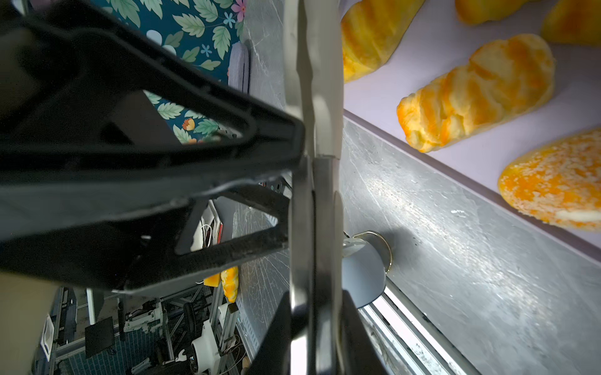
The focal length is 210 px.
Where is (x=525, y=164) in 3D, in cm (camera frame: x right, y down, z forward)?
(15.7, -1.1, 15.7)

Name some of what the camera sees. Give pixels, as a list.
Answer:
- dark flat monitor (99, 337)

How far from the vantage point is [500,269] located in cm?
20.2

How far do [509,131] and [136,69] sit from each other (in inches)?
10.27

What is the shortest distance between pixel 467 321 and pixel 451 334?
0.086 feet

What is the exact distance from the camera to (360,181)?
31.3 centimetres

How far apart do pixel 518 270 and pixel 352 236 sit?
18.7 centimetres

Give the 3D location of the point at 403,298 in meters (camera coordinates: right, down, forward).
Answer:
(0.116, 0.145, 0.278)

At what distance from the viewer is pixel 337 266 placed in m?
0.080

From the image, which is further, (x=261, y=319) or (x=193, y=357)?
(x=193, y=357)

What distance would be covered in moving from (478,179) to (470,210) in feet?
0.102

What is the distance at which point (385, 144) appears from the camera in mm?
280

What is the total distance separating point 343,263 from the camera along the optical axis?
233 mm

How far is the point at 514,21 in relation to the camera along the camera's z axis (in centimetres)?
18.1

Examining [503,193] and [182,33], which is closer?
[503,193]

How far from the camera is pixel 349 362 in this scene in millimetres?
61

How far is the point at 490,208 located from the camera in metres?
0.205

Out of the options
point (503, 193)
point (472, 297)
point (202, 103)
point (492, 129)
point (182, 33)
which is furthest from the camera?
point (182, 33)
